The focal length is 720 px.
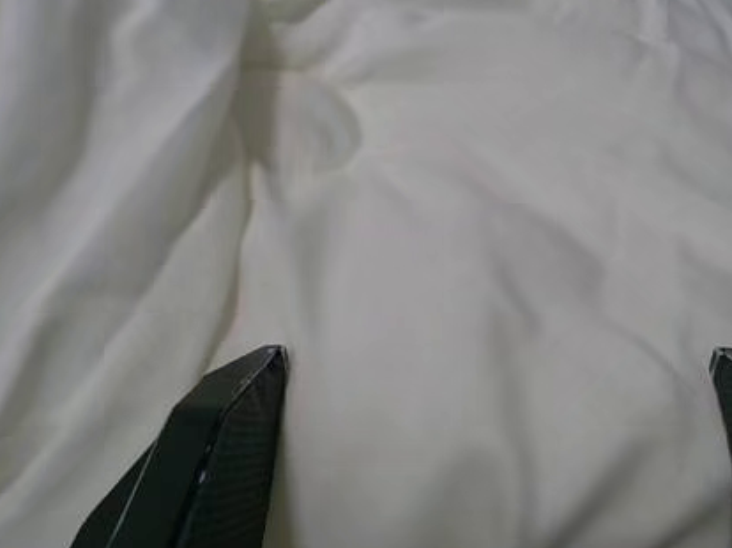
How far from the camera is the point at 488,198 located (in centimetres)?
13.8

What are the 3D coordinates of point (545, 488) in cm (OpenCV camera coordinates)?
(2.6, 3.2, 10.3)

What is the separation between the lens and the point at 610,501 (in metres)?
0.104

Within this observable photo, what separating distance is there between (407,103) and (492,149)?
1.00 inches

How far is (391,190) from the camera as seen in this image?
0.138m

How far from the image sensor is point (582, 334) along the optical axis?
11.2 centimetres

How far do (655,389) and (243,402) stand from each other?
0.061m

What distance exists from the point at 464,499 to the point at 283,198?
0.060 meters

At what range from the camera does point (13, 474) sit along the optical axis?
103 mm

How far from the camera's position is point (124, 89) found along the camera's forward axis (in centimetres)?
13.1

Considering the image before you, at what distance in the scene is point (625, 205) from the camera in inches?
5.71

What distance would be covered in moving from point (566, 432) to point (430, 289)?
3.1 cm

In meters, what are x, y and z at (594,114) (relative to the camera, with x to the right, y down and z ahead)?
(0.056, -0.039, 0.171)

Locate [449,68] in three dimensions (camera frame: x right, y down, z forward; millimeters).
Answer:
(21, -52, 180)

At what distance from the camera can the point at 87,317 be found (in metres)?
0.111

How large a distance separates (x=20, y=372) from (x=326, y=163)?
6.4 cm

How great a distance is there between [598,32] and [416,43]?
0.054m

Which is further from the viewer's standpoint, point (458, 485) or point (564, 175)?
point (564, 175)

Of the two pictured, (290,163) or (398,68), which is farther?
(398,68)

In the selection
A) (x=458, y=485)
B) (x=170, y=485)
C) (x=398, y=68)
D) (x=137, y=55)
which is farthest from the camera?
(x=398, y=68)

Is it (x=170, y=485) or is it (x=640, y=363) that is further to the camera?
(x=640, y=363)

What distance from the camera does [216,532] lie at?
82mm

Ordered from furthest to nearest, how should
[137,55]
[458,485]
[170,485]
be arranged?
[137,55] → [458,485] → [170,485]
